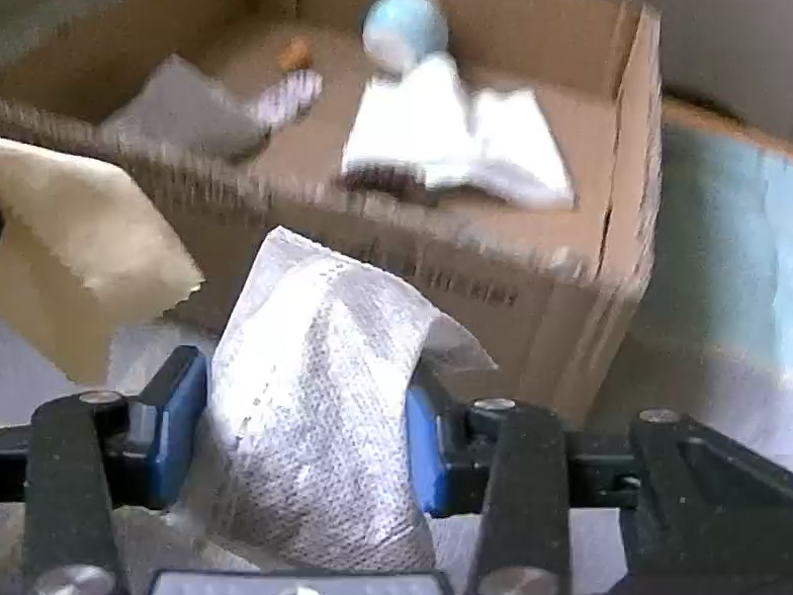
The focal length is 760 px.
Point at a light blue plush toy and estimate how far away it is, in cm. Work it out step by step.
Location: (406, 26)
Edges: (365, 50), (439, 5)
Apparent span = sqrt((439 - 365)^2 + (50 - 5)^2) = 87 px
Physical span: about 4.8 cm
Depth = focal length * physical span / apparent span = 760 * 4.8 / 87 = 41.9 cm
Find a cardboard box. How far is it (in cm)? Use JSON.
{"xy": [546, 286], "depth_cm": 20.9}
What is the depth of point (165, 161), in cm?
24.0
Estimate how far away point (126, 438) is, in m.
0.098
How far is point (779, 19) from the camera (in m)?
0.969
